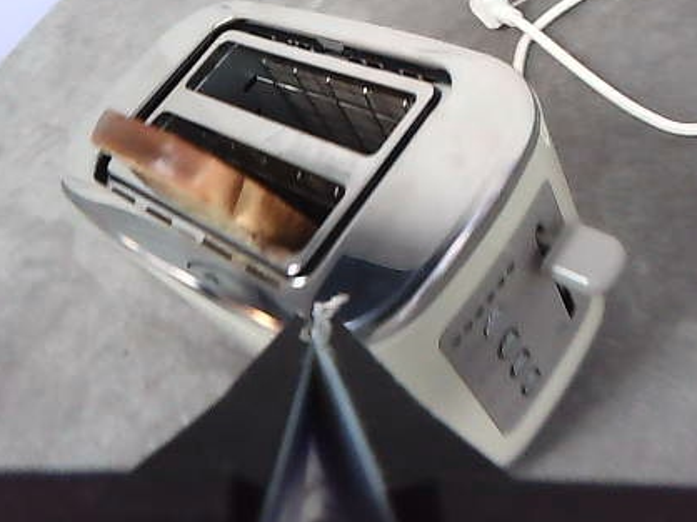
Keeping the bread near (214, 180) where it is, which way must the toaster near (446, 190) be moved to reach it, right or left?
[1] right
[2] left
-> 2
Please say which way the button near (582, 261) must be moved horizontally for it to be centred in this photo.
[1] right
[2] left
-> 2
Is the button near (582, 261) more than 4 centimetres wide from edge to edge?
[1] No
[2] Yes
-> 1
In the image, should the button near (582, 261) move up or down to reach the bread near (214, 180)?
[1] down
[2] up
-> 2
